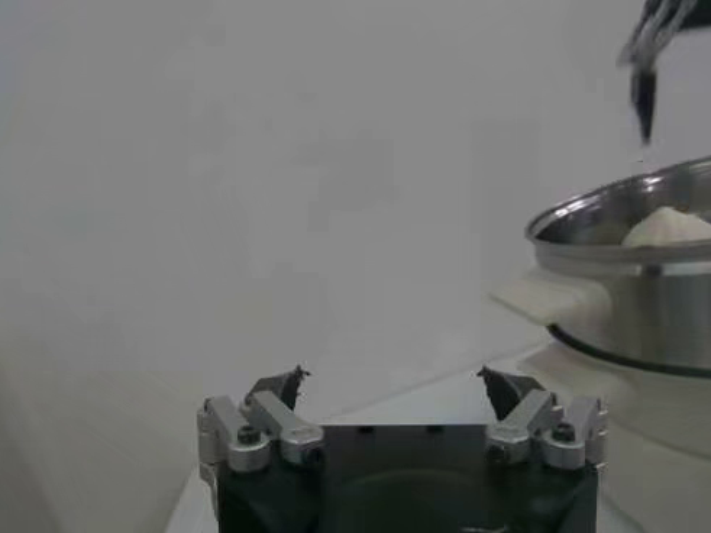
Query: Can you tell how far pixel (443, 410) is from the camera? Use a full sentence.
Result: In this image, the depth of pixel (443, 410) is roughly 58.8 centimeters.
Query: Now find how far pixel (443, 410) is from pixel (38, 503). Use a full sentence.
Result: The distance from pixel (38, 503) to pixel (443, 410) is 53.8 centimeters.
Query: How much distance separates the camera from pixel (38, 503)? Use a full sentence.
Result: Measured from the camera, pixel (38, 503) is 62.1 centimeters away.
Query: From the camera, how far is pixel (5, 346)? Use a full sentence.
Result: Seen from the camera, pixel (5, 346) lies at a depth of 57.8 centimeters.
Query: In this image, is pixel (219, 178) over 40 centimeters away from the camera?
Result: yes
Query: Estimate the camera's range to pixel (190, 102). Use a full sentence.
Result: The distance between the lens and pixel (190, 102) is 56.1 centimeters.
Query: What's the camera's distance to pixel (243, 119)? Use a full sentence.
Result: From the look of it, pixel (243, 119) is 57.4 centimeters from the camera.
